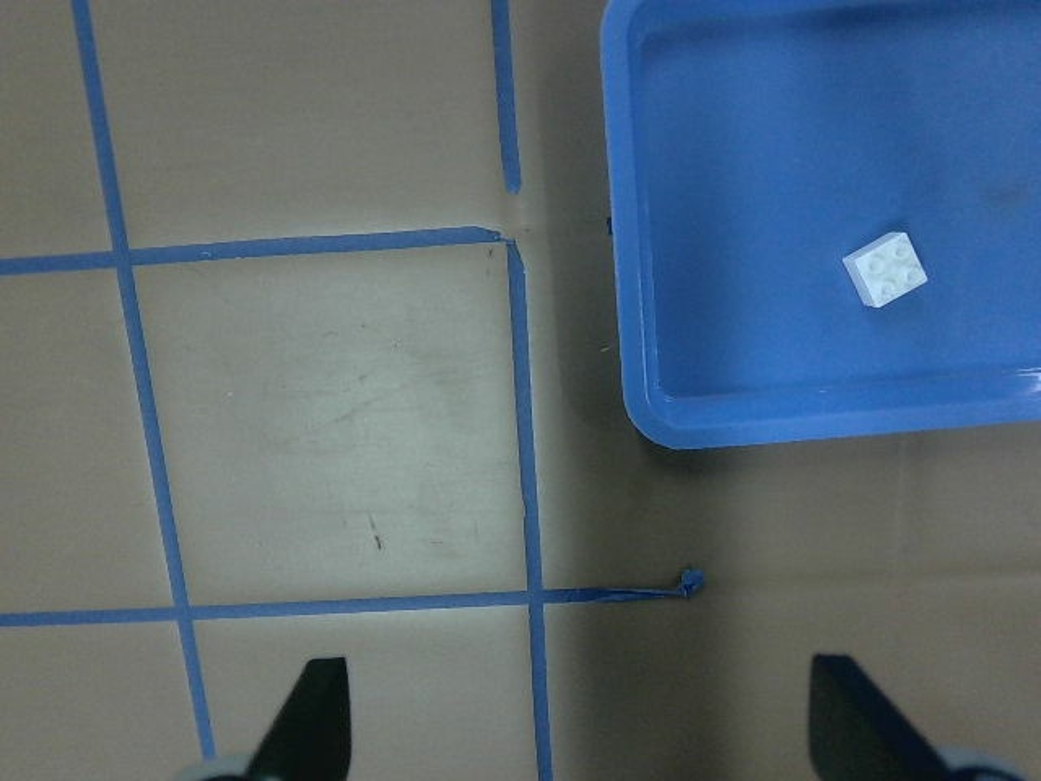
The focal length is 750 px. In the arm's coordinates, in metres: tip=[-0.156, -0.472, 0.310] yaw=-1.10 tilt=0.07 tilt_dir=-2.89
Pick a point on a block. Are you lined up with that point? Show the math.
Block: pixel (884, 269)
Spot straight below the gripper: (555, 392)
Error right in the image ≈ 0.189 m
Error up in the image ≈ 0.073 m
Image right, in the arm's axes = (cos(yaw), sin(yaw)) = (cos(-1.10), sin(-1.10)) = (0.454, -0.891)
Image up, in the arm's axes = (-sin(yaw), cos(yaw)) = (0.891, 0.454)
Move = error right × image right + error up × image up = 0.189 × (0.454, -0.891) + 0.073 × (0.891, 0.454) = (0.151, -0.135) m
Target = tip + move = (-0.156, -0.472) + (0.151, -0.135) = (-0.005, -0.607) m
Length of the move = √(0.151² + (-0.135)²) = 0.203 m
Lined up (within 0.02 m)? 0.203 ≥ 0.02, so no
